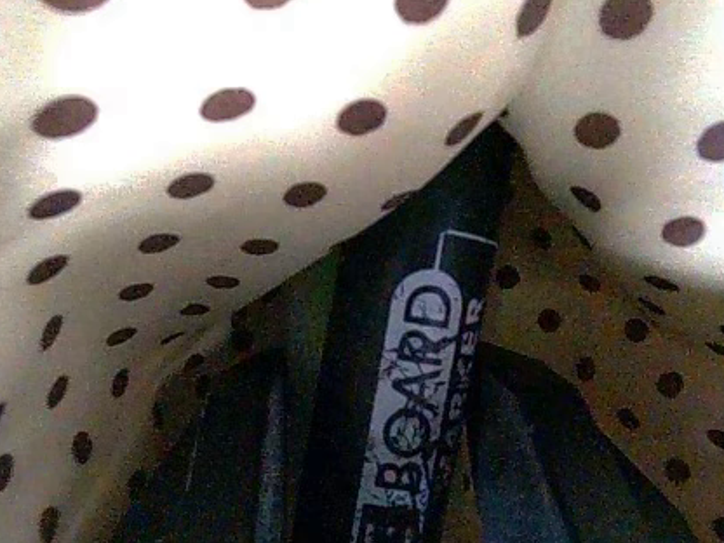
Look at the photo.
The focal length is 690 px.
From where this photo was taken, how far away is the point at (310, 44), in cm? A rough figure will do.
around 6 centimeters

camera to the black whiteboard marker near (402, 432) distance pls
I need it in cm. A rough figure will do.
around 8 centimeters

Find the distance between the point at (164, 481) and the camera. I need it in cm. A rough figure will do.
around 7 centimeters

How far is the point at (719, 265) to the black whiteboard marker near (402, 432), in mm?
around 40 millimeters

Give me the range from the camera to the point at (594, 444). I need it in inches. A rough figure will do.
around 3 inches

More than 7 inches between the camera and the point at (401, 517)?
no

